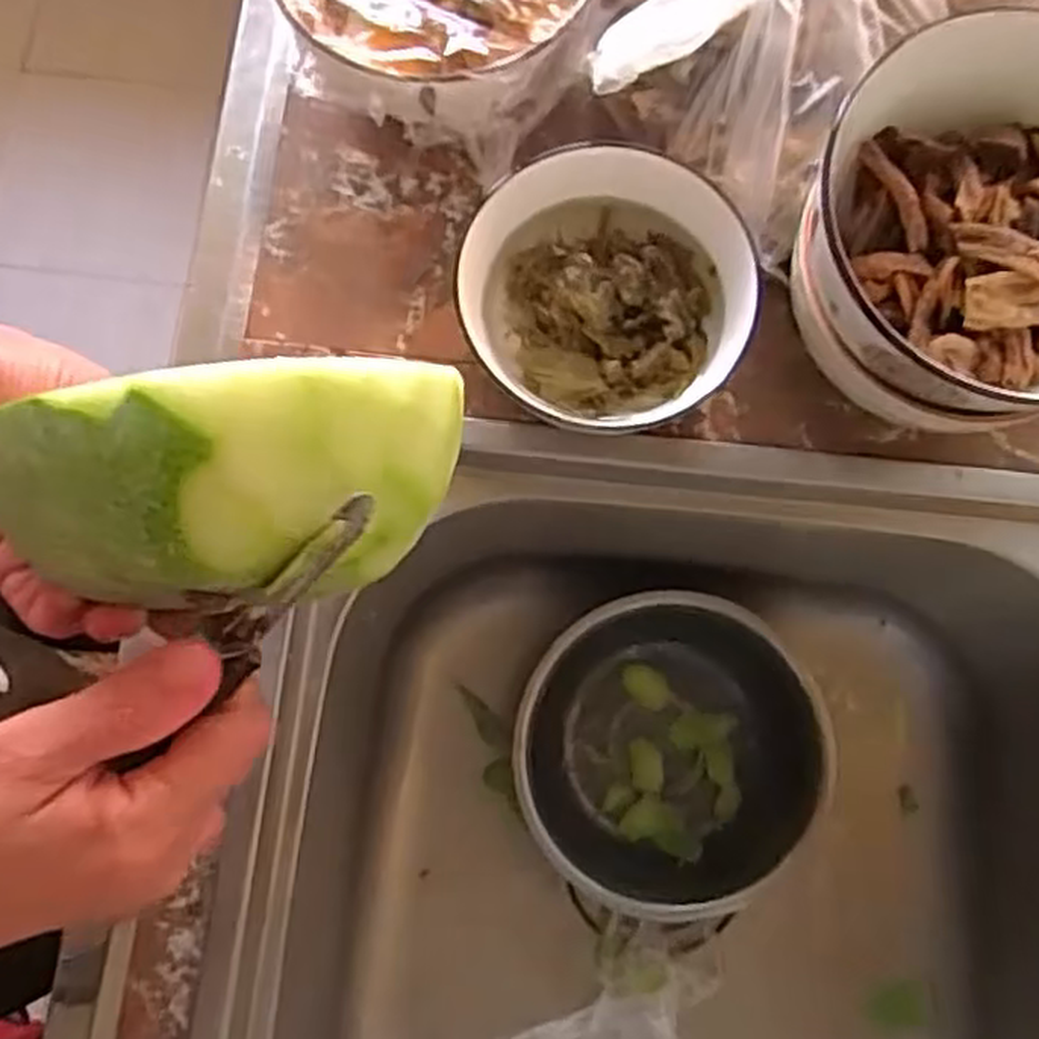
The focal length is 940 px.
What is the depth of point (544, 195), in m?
0.386
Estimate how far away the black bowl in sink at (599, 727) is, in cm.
56.2
